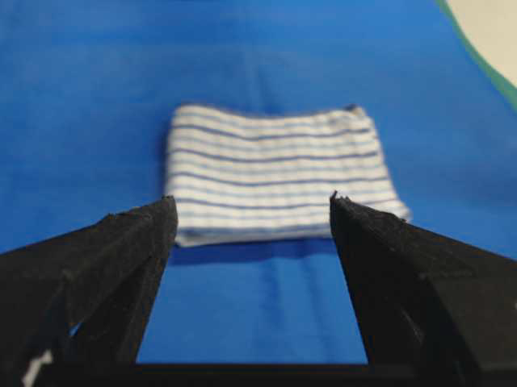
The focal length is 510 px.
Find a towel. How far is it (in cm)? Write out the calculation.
Pixel: (279, 171)
Opposite edges: (164, 177), (384, 162)
Size in the image = √((384 − 164)² + (177 − 162)²) = 221 px
Real size ≈ 18.1 cm
Distance from the camera = focal length × real size ÷ size in the image = 510 × 18.1 ÷ 221 = 41.8 cm
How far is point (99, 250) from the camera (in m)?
0.108
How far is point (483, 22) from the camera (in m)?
0.604
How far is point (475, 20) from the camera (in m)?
0.606
